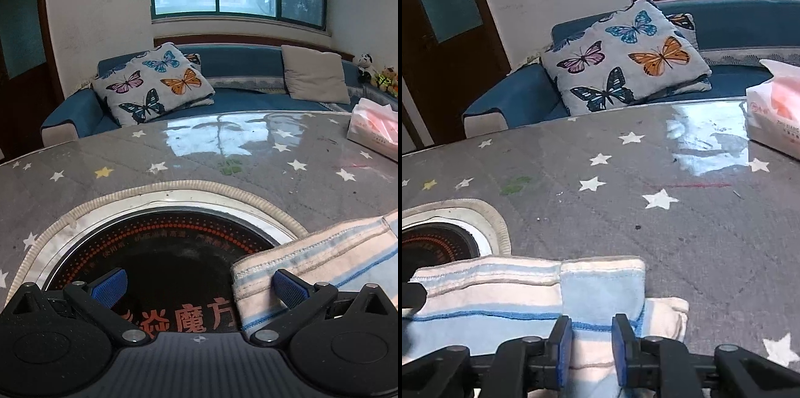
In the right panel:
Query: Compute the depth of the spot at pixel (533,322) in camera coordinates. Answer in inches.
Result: 6.6 in
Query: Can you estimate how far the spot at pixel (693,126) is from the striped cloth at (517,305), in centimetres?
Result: 28.0 cm
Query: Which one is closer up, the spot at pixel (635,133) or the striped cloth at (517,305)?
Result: the striped cloth at (517,305)
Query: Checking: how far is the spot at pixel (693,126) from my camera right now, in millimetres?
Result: 369 mm
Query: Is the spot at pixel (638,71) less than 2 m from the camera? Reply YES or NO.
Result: YES
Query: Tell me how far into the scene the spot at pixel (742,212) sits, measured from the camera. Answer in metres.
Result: 0.240 m
